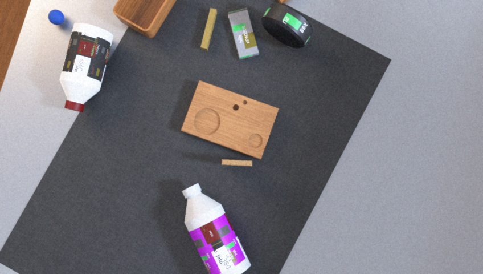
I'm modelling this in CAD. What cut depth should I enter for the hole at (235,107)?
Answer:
around 0.4 inches
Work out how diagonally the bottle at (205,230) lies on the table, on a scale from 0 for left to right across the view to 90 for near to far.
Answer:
around 63 degrees
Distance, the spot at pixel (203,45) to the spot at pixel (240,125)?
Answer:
around 6.1 inches
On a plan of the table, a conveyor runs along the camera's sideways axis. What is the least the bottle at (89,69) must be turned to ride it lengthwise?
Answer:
around 77 degrees
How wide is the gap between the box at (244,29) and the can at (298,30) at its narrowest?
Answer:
around 0.8 inches
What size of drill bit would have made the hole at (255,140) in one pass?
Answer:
around 1.0 inches
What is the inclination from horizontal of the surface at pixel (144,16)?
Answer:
around 0 degrees
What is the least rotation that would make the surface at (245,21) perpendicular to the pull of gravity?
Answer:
around 0 degrees
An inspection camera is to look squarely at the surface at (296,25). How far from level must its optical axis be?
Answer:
around 67 degrees
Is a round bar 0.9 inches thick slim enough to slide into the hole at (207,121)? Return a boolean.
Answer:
true
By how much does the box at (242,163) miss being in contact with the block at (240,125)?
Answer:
around 0.3 inches
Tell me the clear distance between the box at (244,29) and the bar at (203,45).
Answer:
around 0.8 inches
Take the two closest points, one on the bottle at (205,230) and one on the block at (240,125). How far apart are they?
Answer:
around 2.9 inches
